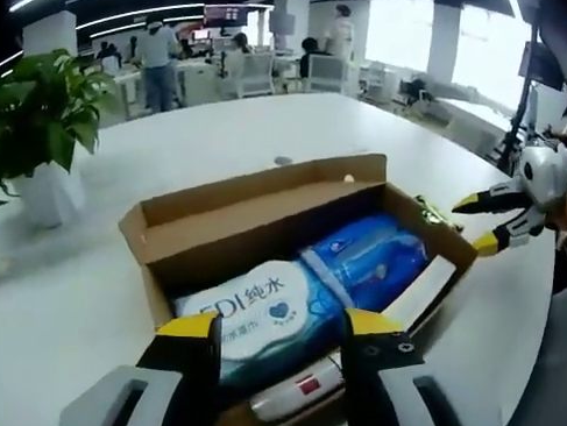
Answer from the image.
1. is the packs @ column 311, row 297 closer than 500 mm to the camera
yes
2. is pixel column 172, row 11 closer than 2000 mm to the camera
no
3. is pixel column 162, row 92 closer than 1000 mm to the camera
no
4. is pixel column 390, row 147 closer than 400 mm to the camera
no
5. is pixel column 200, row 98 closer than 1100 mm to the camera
no
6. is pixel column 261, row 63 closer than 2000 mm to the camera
no
